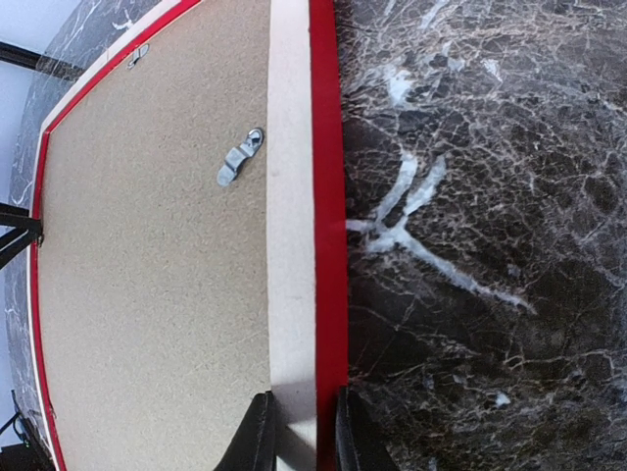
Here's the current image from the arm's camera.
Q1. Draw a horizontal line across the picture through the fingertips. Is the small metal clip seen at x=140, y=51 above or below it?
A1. The small metal clip seen at x=140, y=51 appears above the fingertips in the picture.

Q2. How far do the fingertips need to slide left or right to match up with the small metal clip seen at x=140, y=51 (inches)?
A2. It comes to 4 in left.

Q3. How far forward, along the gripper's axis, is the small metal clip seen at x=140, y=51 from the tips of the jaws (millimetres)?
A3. 142 mm more.

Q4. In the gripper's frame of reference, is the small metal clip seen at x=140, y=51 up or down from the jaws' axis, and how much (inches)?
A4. Move 5 in up.

